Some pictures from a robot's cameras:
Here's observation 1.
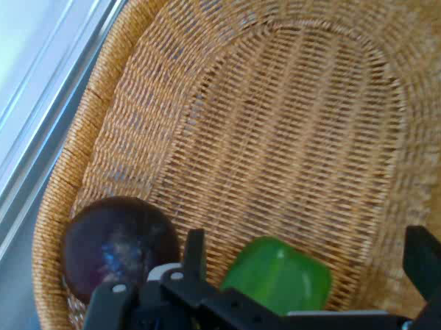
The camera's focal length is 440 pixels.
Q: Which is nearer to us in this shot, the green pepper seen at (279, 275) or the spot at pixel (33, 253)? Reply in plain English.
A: The green pepper seen at (279, 275), it seems.
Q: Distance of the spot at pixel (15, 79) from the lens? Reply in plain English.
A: About 43.8 centimeters.
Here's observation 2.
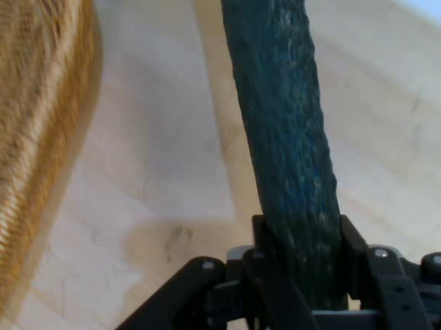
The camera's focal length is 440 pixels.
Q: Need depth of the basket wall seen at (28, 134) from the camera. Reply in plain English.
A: Somewhere near 19.3 centimeters.
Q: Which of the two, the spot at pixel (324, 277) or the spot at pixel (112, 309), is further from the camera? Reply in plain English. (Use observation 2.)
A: The spot at pixel (112, 309) sits farther back.
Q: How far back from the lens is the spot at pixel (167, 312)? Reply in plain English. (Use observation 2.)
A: 11.1 centimeters, roughly.
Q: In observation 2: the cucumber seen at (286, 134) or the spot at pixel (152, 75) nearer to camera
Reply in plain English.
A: That's the cucumber seen at (286, 134).
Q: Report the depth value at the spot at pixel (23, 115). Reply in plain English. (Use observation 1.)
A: Looks like 42.5 centimeters.
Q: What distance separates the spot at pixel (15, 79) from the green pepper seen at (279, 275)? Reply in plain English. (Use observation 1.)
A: They're about 32.9 centimeters apart.
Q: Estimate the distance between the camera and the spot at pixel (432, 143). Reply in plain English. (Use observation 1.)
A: About 30.4 centimeters.
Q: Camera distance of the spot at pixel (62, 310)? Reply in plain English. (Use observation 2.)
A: That's 25.3 centimeters.
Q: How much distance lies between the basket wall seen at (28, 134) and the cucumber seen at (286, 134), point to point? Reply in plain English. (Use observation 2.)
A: Somewhere around 11.2 centimeters.
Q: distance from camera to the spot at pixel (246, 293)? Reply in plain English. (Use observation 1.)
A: I'd estimate 26.3 centimeters.
